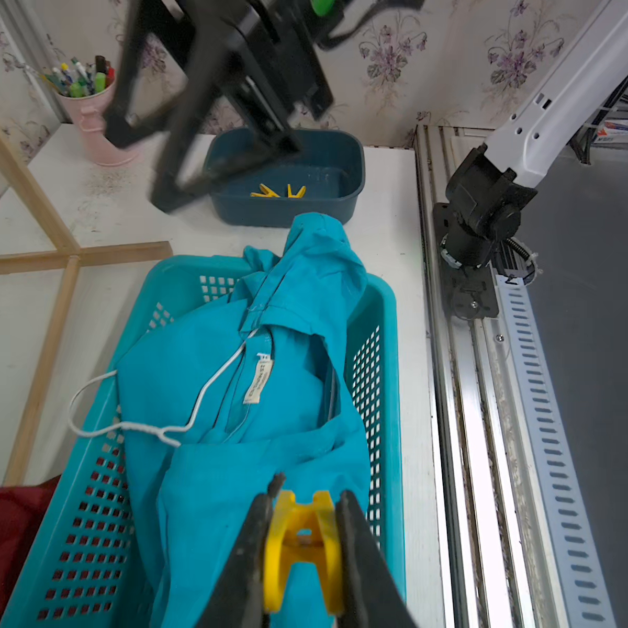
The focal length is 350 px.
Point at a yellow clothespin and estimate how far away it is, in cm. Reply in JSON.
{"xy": [302, 543], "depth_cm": 7.8}
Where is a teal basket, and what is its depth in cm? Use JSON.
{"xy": [383, 338], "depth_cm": 34.4}
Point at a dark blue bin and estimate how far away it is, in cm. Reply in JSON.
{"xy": [348, 163], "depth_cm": 59.5}
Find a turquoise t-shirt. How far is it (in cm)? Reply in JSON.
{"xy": [245, 379], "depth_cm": 29.9}
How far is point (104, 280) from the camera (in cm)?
50.4
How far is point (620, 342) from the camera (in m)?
0.452
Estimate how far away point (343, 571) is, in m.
0.066
